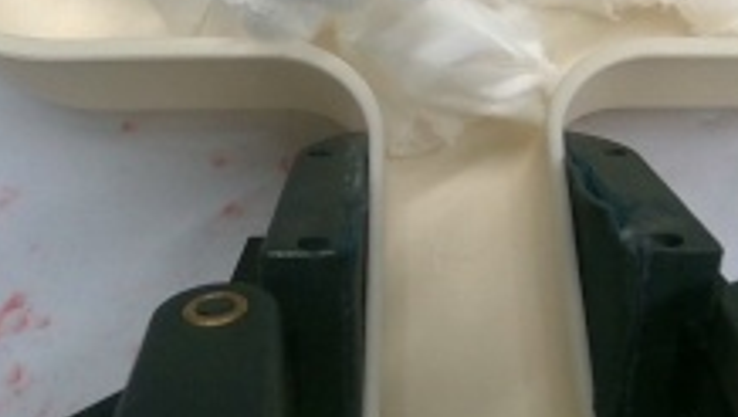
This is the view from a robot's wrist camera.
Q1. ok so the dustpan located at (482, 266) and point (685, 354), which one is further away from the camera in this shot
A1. dustpan located at (482, 266)

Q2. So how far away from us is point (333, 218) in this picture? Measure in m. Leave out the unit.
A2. 0.080

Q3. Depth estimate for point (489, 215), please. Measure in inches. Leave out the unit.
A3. 4.0

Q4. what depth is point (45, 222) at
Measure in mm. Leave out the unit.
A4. 128

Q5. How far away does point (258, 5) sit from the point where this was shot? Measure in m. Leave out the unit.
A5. 0.100

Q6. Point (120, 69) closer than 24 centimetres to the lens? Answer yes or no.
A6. yes

